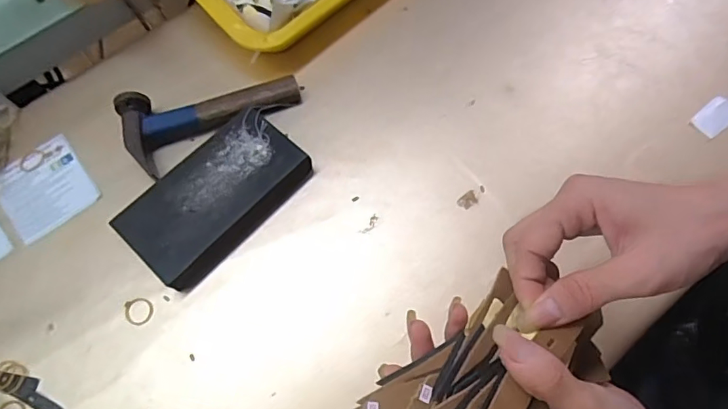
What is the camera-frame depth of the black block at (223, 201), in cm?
41.8
